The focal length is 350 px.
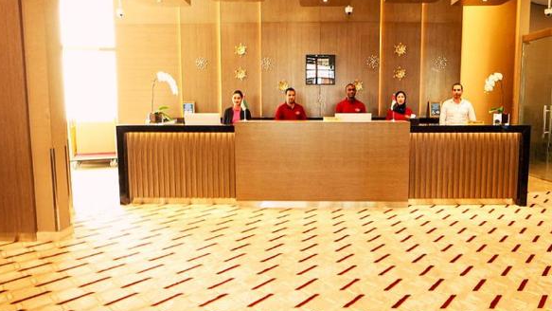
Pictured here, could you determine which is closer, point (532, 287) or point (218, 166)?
point (532, 287)

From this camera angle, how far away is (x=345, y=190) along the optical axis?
197 inches

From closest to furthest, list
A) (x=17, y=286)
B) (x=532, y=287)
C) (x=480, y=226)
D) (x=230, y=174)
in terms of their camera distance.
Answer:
(x=532, y=287)
(x=17, y=286)
(x=480, y=226)
(x=230, y=174)

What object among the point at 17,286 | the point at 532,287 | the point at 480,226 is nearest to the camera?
the point at 532,287

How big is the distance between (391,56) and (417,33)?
737 millimetres

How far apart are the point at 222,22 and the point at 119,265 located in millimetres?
5766

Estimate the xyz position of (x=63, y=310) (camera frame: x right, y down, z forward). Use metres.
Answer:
(-1.55, 1.13, 3.06)

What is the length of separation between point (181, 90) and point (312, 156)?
4491mm

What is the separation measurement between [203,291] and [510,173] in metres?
4.50

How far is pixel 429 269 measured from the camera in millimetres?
3258

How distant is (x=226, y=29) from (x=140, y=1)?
5.95 ft

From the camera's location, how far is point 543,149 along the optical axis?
666cm

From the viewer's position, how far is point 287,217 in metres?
4.86

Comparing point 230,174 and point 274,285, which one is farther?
point 230,174

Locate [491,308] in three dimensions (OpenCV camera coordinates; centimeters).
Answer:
(164, 115, 261)

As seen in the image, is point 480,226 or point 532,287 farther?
point 480,226

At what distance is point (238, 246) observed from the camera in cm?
402

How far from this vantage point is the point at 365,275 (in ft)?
10.6

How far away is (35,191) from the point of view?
4416 millimetres

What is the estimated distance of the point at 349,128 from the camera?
4838mm

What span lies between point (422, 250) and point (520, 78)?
18.5 feet

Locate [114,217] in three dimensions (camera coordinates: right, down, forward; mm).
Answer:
(-2110, 792, 5245)

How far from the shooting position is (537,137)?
6856 millimetres
